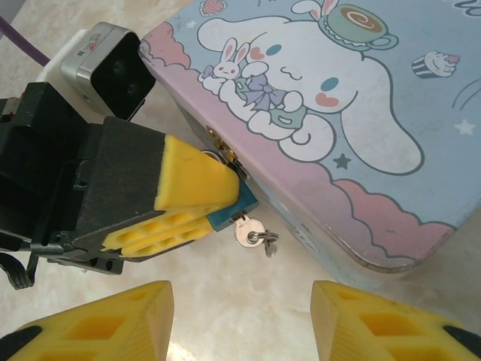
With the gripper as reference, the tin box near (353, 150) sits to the right.
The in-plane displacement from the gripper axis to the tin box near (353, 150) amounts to 4.0 cm to the right and 3.7 cm up.
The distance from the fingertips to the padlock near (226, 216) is 4.9 cm.
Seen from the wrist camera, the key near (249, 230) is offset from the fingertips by 0.4 cm to the right.
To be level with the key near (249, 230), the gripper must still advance 4.7 cm.
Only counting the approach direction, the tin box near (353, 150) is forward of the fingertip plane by 3.2 cm.
